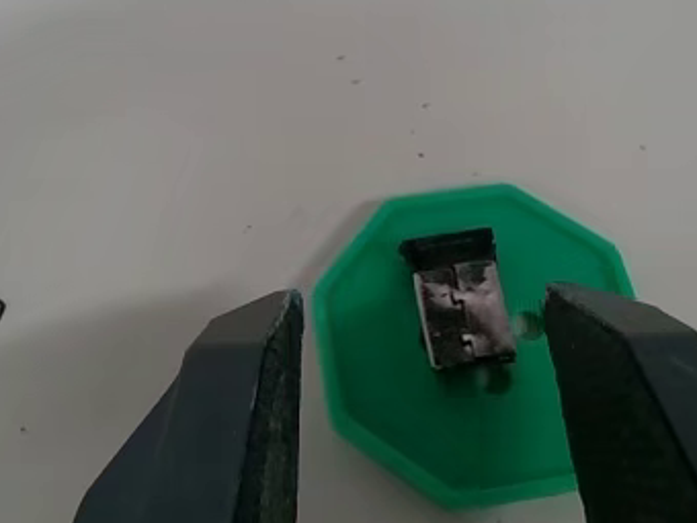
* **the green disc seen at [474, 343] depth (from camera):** 11.3 centimeters
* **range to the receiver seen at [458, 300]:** 11.6 centimeters
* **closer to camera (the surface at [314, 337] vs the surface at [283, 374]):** the surface at [283, 374]
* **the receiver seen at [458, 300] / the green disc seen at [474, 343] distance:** 0.7 centimeters
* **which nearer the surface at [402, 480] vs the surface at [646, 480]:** the surface at [646, 480]
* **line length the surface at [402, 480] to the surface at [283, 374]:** 4.0 centimeters
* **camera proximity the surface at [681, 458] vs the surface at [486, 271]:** the surface at [681, 458]
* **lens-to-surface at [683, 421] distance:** 6.7 centimeters
